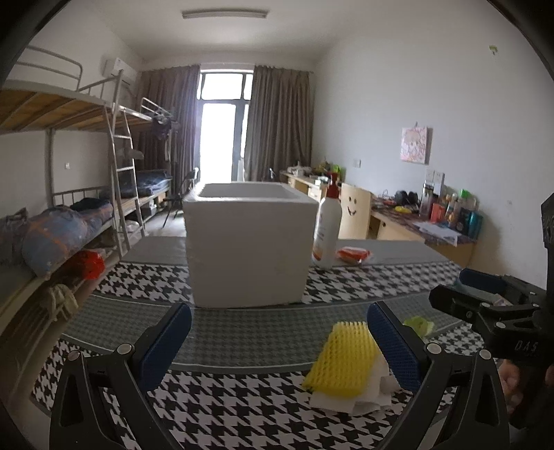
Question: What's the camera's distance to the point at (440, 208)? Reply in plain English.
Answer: Looks like 1.004 metres.

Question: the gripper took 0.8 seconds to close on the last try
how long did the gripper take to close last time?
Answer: it took 0.8 seconds to close.

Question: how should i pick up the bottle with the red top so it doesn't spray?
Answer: grip the body, not the trigger

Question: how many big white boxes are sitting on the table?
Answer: there's one big white box on the table.

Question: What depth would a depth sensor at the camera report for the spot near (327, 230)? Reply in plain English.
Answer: That's 0.407 metres.

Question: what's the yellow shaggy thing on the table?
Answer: a fuzzy microfiber cloth or mitt

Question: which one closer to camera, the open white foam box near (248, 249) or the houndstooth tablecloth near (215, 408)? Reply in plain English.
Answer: The houndstooth tablecloth is in front.

